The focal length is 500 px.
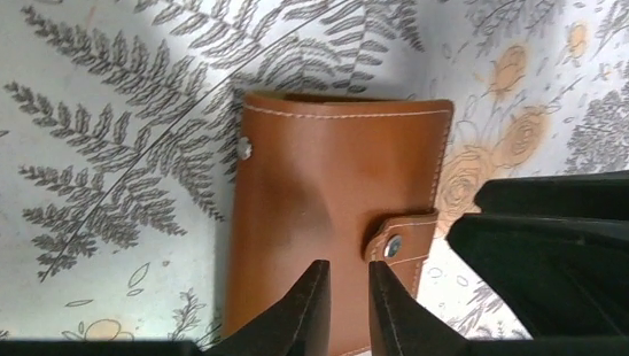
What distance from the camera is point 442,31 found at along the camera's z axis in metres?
0.180

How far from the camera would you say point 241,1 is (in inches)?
5.56

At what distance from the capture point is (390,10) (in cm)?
16.6

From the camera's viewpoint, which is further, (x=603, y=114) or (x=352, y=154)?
(x=603, y=114)

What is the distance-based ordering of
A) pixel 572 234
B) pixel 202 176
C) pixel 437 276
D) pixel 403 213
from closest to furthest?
pixel 572 234, pixel 202 176, pixel 403 213, pixel 437 276

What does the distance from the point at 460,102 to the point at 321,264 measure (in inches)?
3.99

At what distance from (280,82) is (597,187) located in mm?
110

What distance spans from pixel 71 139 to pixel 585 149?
249 mm

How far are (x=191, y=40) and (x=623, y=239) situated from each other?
0.420 ft

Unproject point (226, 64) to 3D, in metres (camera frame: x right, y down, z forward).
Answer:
(-0.025, -0.032, 0.146)

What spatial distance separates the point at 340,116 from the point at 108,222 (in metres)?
0.074

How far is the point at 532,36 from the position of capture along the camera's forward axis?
0.672 feet

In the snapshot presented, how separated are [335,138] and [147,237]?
2.55 inches

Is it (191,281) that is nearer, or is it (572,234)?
(572,234)

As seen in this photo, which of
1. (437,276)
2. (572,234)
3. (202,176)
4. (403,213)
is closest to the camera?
(572,234)

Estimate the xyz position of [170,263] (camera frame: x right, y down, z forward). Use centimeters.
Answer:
(-4.6, 2.8, 16.2)

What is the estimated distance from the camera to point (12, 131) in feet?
0.415

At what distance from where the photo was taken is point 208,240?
0.165 meters

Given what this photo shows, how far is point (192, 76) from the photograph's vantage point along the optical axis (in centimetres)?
14.3

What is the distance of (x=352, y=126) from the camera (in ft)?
0.499

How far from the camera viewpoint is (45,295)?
14.6 cm

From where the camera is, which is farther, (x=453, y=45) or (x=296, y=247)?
(x=453, y=45)

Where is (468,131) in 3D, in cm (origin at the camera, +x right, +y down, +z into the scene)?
(6.6, -2.0, 20.8)
